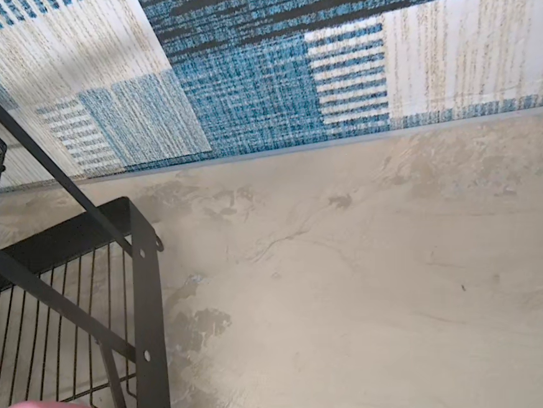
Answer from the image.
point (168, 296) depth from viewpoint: 16.1in
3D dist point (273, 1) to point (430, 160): 7.8in
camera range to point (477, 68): 16.4in
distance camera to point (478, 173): 15.3in
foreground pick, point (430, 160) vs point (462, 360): point (462, 360)
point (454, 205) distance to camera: 14.9in
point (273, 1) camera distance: 15.3in
